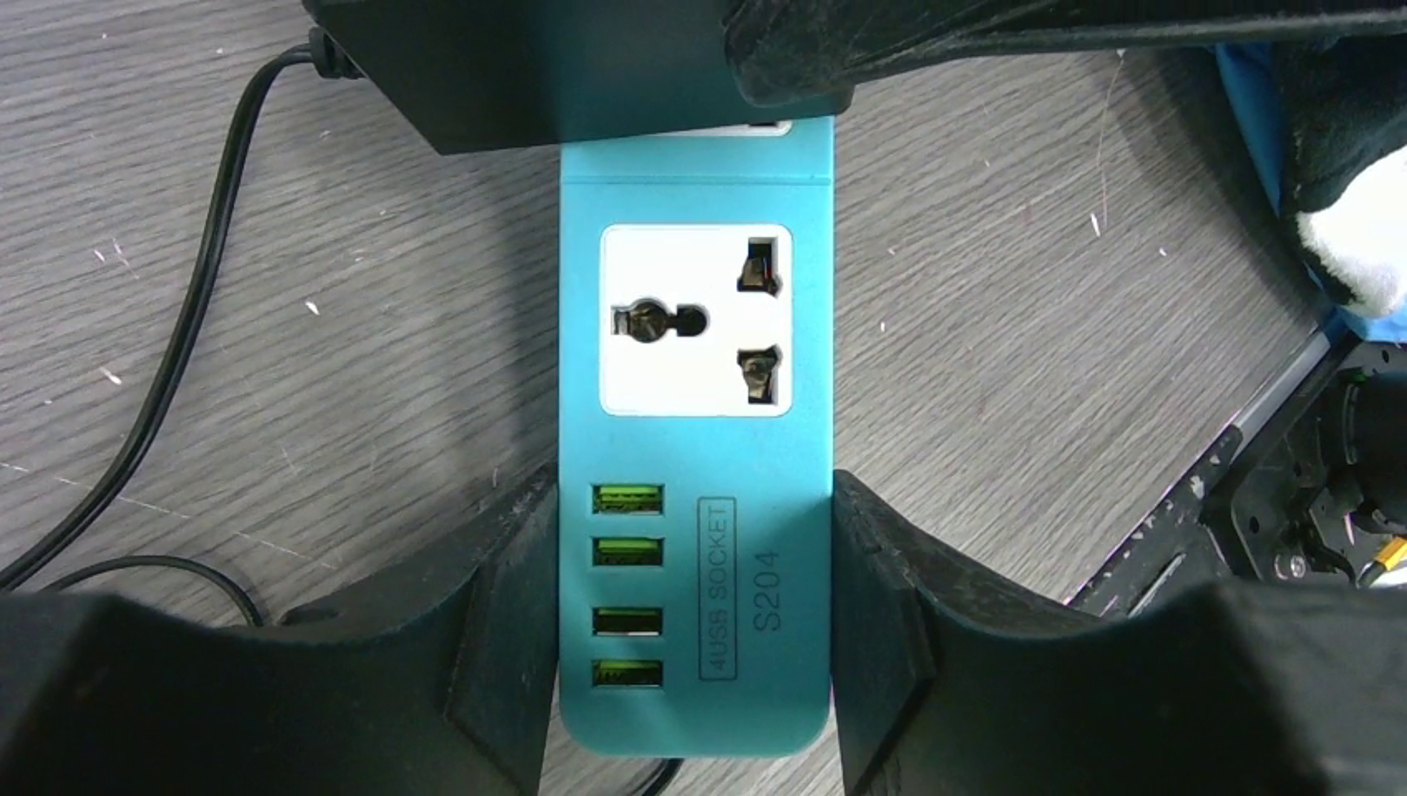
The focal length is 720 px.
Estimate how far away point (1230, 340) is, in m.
0.283
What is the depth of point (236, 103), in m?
0.140
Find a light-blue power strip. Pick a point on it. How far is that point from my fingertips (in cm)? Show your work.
Where the fingertips would meet: at (691, 489), depth: about 14.9 cm
Light-blue power strip: at (696, 435), depth: about 12.6 cm
Ahead = object depth - fingertip depth = 12.6 - 14.9 = -2.3 cm
Right of the fingertips: about 0.1 cm
Down from the fingertips: about -1.2 cm
Straight-line distance = sqrt(ahead^2 + right^2 + down^2) = sqrt((-2.3)^2 + 0.1^2 + (-1.2)^2) = 2.6 cm
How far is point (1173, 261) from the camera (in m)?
0.274
